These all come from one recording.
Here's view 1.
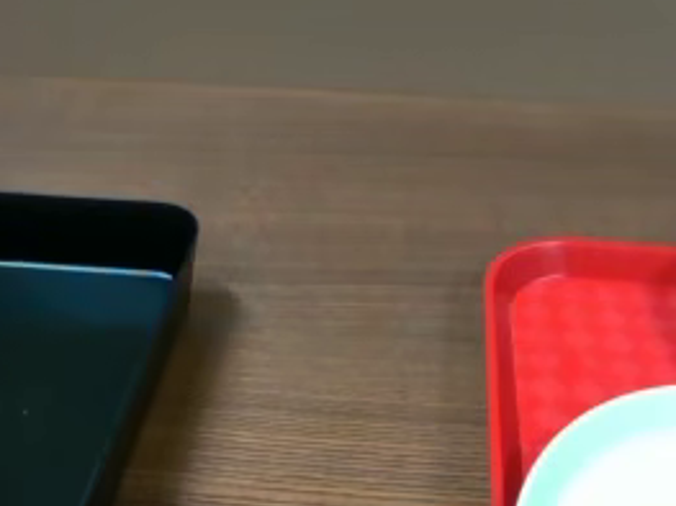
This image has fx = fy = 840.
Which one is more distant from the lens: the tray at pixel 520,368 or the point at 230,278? It's the point at 230,278.
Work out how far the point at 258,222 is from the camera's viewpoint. It's 458 mm away.
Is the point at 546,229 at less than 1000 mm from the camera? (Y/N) Y
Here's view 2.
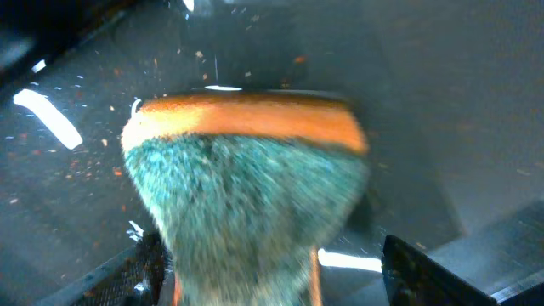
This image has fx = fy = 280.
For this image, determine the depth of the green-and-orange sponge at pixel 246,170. The depth is 73 mm.
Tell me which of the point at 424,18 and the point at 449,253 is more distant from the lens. That's the point at 449,253.
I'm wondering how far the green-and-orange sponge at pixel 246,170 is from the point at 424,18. approx 69 mm
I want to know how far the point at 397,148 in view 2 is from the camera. The depth is 95 mm.
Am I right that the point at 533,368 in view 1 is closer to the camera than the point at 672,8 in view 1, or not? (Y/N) Y
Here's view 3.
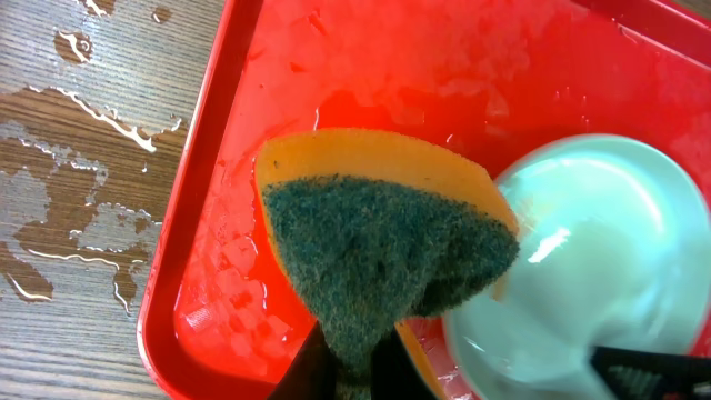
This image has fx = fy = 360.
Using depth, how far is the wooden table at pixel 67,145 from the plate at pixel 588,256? That's roughly 310 mm.
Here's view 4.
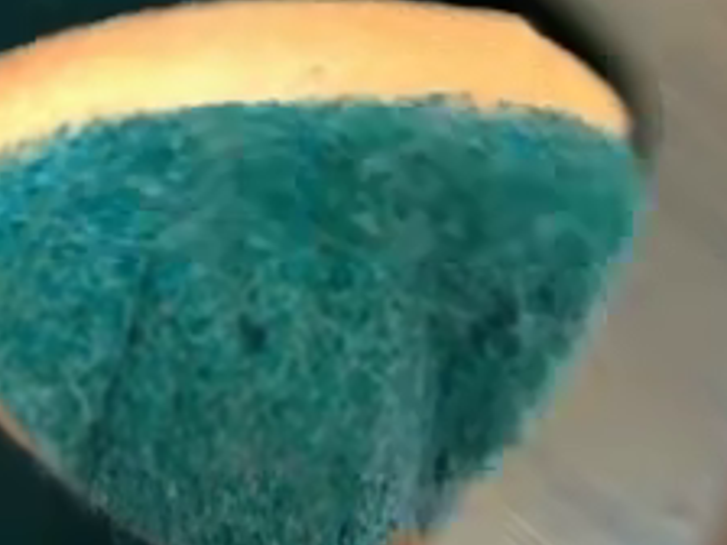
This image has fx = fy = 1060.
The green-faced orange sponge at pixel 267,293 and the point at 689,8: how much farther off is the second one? Roughly 262 mm.
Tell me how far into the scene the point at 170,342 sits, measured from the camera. 70 mm, roughly.
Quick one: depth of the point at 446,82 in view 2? Estimated at 89 mm.
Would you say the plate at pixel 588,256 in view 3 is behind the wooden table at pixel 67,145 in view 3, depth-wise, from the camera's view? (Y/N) Y
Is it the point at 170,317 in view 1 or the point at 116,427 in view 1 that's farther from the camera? That's the point at 170,317 in view 1.
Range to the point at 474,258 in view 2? Approximately 119 mm.
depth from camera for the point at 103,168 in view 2 It's about 87 mm away.
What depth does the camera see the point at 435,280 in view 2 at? 64 mm, roughly.
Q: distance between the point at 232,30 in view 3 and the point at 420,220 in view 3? Estimated: 153 mm.
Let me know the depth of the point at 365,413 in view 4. The point at 365,413 in view 4 sits about 73 mm away.
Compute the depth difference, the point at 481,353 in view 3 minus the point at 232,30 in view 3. 58 mm more distance.
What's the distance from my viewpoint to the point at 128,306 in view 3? It's about 198 mm away.
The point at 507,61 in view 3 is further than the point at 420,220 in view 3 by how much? About 137 mm further away.
